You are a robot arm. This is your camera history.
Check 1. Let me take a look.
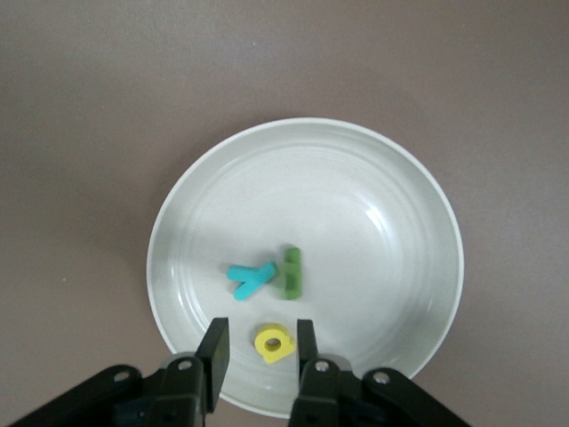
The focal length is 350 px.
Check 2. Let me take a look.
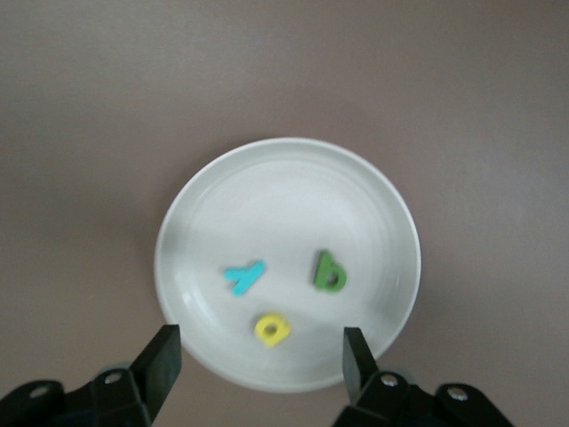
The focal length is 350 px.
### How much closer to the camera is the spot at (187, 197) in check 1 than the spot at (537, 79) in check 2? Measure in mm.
46 mm

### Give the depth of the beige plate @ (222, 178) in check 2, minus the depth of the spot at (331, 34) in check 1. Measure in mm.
42 mm

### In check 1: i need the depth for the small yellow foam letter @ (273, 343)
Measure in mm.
246 mm

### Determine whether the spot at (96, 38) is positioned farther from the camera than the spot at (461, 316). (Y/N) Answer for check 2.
N

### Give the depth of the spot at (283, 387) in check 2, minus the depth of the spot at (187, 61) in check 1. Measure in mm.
64 mm

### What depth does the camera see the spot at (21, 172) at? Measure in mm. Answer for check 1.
227 mm

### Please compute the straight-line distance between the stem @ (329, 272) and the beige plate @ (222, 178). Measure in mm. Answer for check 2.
112 mm

